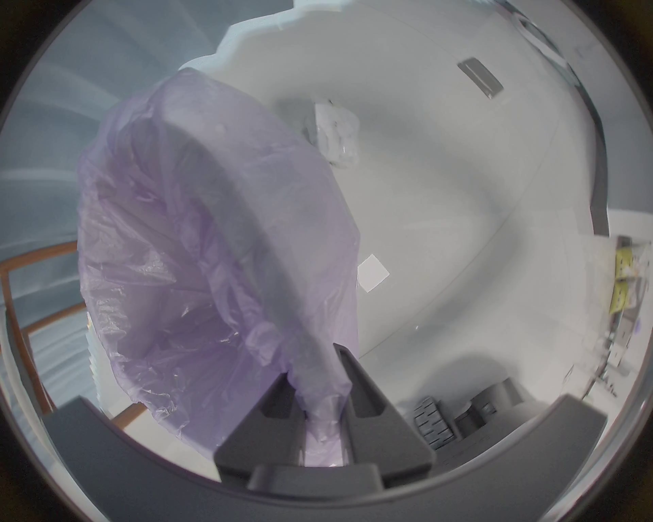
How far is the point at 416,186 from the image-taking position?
10.57 inches

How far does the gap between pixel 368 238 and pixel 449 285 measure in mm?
187

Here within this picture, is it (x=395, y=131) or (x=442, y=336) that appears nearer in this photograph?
(x=395, y=131)

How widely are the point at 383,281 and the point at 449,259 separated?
0.442ft

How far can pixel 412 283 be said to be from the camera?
295mm

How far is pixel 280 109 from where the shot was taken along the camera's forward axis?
0.251m

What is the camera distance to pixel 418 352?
31.8 centimetres

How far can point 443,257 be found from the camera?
0.286m

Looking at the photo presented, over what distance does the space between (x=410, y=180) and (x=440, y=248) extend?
13.1cm

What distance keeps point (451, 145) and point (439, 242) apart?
19.0 centimetres

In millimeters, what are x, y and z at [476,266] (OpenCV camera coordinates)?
(302, 10, 286)

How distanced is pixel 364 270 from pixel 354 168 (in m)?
0.171

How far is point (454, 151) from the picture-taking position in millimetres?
252

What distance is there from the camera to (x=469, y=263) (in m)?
0.286

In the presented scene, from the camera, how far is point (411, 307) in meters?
0.302

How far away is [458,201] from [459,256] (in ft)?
0.339

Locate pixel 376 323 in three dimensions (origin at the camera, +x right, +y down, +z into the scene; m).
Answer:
(0.094, 0.116, 0.309)

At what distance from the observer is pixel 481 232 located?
27.4cm

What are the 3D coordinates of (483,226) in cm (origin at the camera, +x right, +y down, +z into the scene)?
(31.2, -6.8, 27.2)
